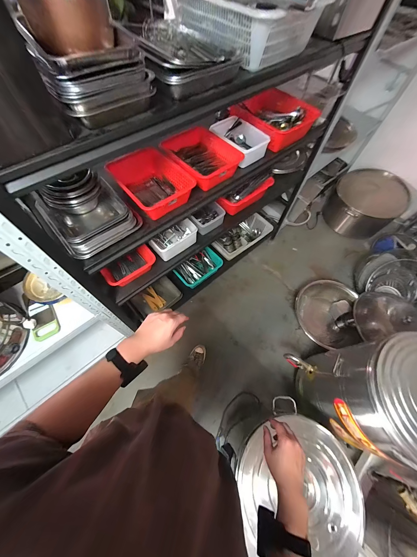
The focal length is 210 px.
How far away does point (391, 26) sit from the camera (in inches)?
41.00

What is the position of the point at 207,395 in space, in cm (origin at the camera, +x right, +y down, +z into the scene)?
(-0.6, 80.1, 142.2)

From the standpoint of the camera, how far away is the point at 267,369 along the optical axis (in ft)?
4.563

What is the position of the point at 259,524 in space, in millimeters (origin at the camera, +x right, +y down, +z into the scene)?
(106, 514, 436)

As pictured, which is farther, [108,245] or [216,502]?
[108,245]

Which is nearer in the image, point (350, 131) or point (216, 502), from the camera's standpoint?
point (216, 502)

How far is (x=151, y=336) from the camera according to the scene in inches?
19.20

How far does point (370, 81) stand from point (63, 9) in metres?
2.427

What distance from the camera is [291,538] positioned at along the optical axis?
1.261 feet

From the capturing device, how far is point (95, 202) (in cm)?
68.6

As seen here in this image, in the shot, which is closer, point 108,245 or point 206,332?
point 108,245

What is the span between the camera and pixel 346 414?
0.886 m

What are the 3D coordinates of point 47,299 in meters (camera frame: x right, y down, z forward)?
(-0.707, 0.092, 0.911)

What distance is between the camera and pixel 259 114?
1.138 meters

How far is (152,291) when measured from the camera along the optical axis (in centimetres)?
148.5

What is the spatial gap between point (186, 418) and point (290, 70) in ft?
3.868

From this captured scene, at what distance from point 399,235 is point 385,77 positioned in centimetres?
134.0

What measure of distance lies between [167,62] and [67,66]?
0.732ft

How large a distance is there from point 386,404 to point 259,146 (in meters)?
1.097

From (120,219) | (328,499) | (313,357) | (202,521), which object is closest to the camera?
(202,521)

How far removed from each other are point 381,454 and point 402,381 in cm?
34.1

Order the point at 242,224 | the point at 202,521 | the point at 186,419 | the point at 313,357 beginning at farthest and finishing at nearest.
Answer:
the point at 242,224 → the point at 313,357 → the point at 186,419 → the point at 202,521

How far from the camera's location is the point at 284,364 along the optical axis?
1.582 metres
